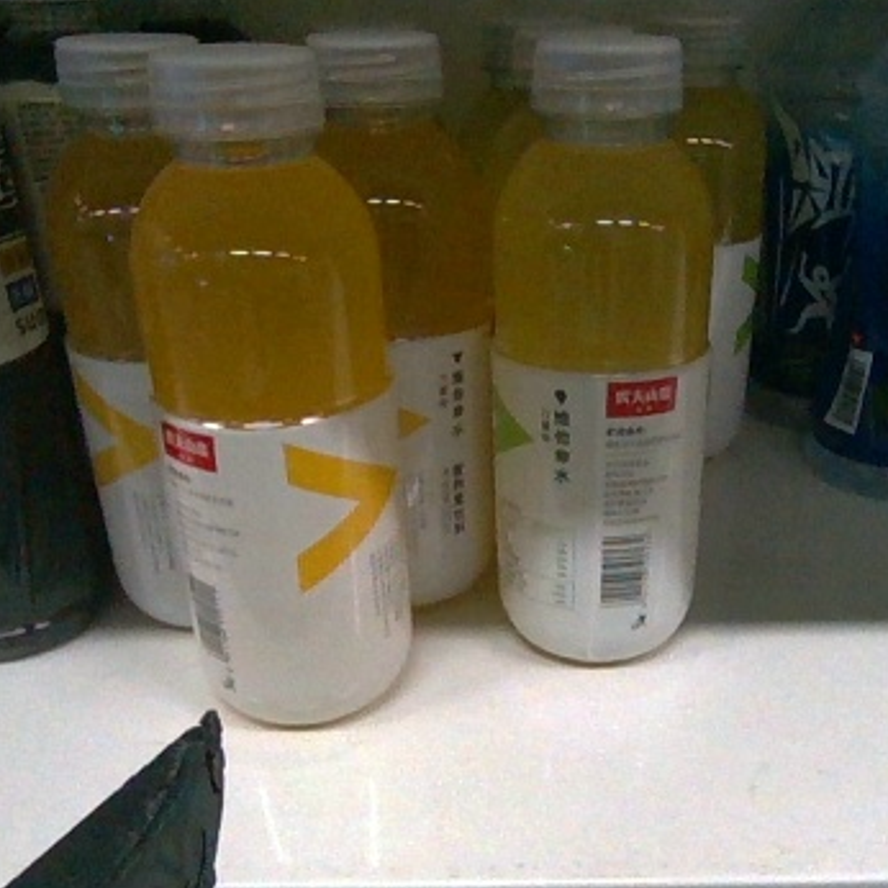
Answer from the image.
Along its longest axis, the yellow drink bottles measures 0.185m.
The estimated depth of the yellow drink bottles from the camera is 0.256m.
The width of the yellow drink bottles is 0.060m.
